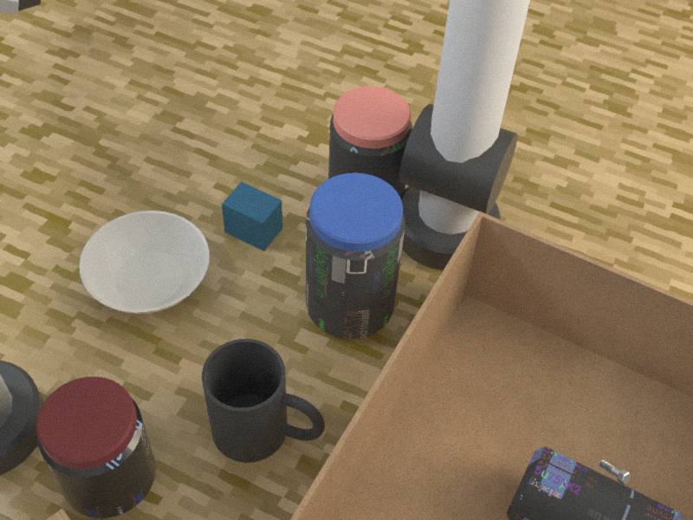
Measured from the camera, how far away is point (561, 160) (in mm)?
1006

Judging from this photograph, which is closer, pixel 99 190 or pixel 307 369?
pixel 307 369

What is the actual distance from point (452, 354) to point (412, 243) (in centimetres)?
11.9

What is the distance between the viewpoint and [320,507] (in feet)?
2.223

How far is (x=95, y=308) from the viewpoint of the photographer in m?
0.864

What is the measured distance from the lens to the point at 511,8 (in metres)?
0.683

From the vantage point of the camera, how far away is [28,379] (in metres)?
0.776

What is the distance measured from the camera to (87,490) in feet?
2.263

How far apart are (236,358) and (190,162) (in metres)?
0.306

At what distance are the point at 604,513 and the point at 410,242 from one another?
32.5 cm

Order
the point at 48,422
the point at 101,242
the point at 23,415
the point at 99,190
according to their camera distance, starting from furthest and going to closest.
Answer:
the point at 99,190, the point at 101,242, the point at 23,415, the point at 48,422

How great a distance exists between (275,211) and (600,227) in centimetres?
34.1

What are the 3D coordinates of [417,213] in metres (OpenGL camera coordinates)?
(0.072, 0.046, -0.905)

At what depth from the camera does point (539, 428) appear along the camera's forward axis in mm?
799

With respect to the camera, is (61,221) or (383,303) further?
(61,221)

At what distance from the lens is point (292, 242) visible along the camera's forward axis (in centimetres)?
92.2

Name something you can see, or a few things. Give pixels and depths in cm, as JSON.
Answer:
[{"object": "block", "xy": [252, 216], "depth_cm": 88.3}, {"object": "bowl", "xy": [144, 262], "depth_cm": 89.5}]

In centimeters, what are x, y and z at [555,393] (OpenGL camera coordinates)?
(19.0, -12.1, -82.2)
